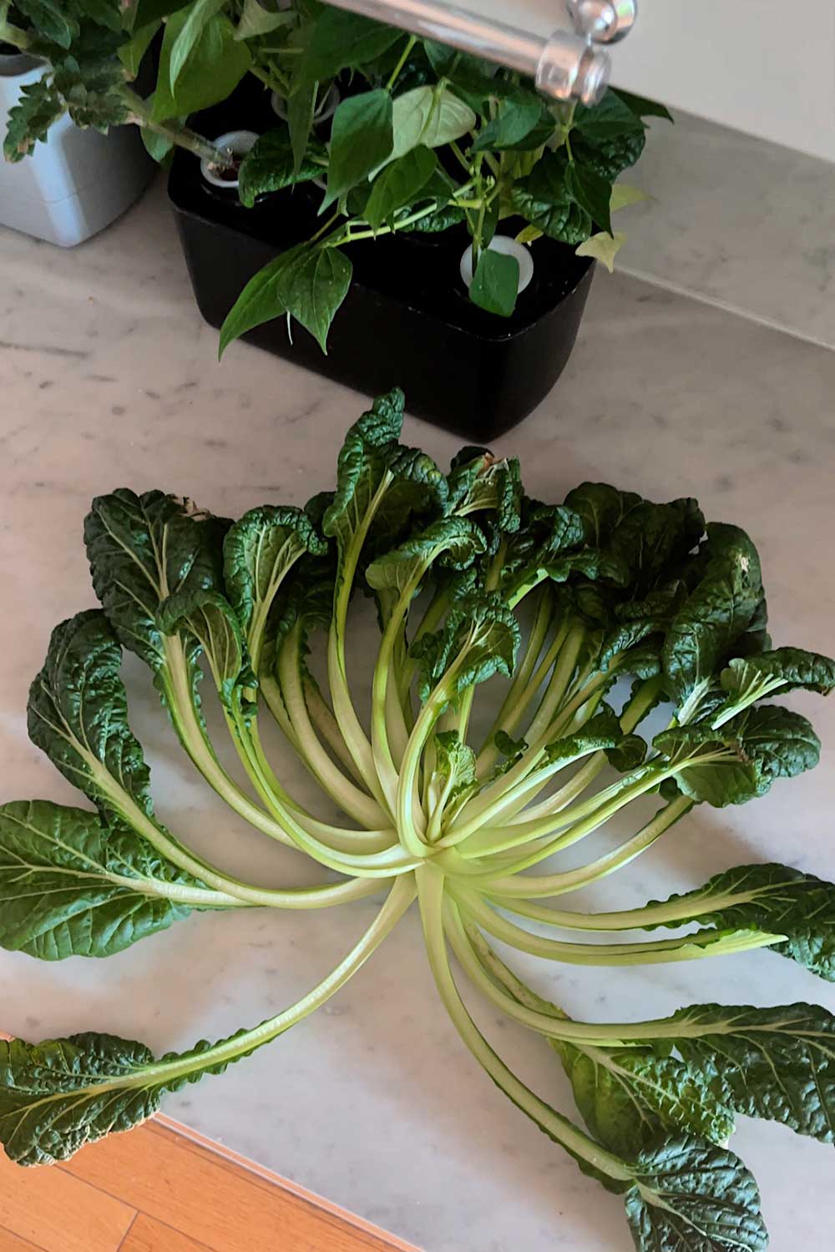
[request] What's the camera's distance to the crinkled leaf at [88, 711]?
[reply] 84.8 cm
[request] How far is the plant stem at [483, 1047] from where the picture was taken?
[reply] 82.3 cm
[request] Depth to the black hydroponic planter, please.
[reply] 88.7 cm
